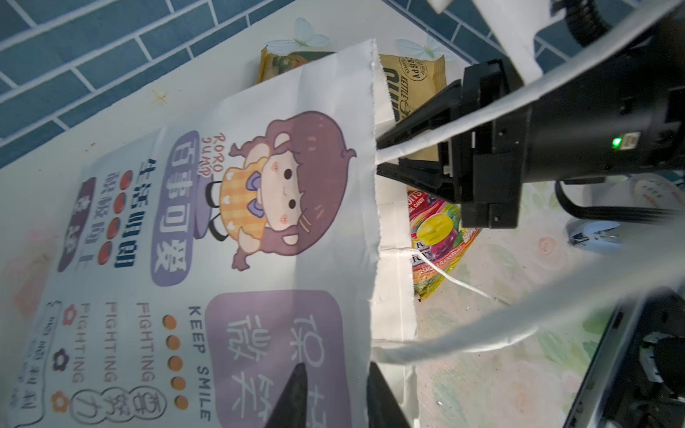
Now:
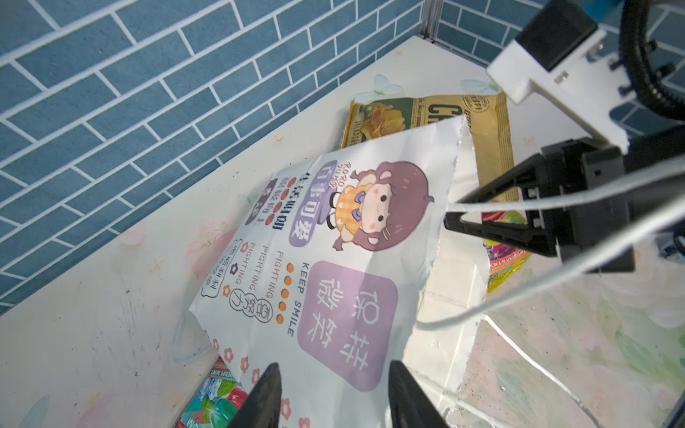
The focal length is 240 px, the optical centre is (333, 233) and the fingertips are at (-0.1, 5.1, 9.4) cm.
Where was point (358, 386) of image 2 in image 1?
out of view
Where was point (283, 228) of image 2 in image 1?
[135, 262]
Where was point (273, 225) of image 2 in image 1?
[116, 262]
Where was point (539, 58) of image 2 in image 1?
out of view
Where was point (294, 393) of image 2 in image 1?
out of view
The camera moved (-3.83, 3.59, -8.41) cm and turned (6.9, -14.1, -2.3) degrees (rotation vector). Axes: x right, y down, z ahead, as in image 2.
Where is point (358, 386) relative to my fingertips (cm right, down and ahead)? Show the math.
In image 1: out of view, so can't triangulate
Depth by eye ≈ 14.3 cm
Right of the camera ≈ 1.5 cm
Down from the camera ≈ 8.5 cm
Offset = (right, down, depth) − fingertips = (1.5, 8.5, 14.3) − (-0.1, 5.1, 9.4) = (1.6, 3.4, 4.9) cm
If I closed now, would that point be between the fingertips? no
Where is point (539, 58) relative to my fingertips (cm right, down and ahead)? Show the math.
In image 1: out of view, so can't triangulate
Depth by eye ≈ 14.6 cm
Right of the camera ≈ 12.5 cm
Down from the camera ≈ -9.9 cm
Offset = (right, down, depth) − fingertips = (12.5, -9.9, 14.6) − (-0.1, 5.1, 9.4) = (12.6, -15.0, 5.2) cm
If I closed now, would that point be between the fingertips? no
